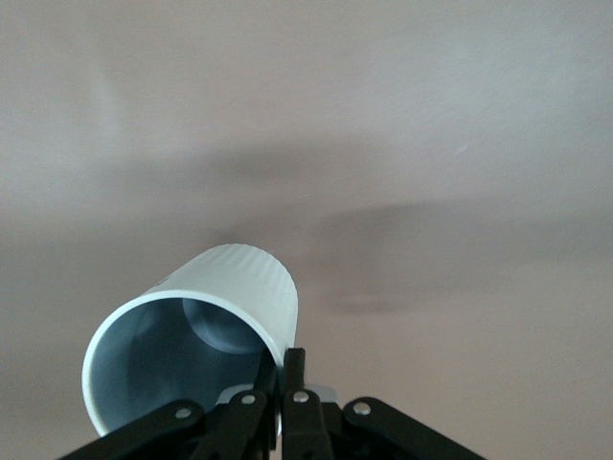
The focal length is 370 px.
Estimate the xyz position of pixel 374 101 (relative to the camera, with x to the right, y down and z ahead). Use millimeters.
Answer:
(51, -101, 288)

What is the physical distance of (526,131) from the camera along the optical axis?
0.279 metres

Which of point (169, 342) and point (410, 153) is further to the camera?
point (410, 153)

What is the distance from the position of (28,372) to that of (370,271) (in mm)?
385

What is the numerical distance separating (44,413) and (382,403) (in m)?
0.459

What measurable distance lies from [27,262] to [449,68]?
0.427 meters

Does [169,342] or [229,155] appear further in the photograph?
[229,155]

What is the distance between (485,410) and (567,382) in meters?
0.076

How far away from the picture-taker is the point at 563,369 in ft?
1.070

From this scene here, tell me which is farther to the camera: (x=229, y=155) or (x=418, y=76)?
(x=229, y=155)

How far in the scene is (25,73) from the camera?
31.8 cm

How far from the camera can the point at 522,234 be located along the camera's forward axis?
300 millimetres

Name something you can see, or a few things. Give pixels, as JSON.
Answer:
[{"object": "cup", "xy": [225, 307]}]

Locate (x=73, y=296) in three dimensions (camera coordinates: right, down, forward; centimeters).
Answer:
(-23.9, 6.6, 37.2)

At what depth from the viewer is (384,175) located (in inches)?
11.88

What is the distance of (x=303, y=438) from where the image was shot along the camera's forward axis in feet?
0.296

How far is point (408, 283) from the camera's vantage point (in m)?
0.323

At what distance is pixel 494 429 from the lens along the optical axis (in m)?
0.352
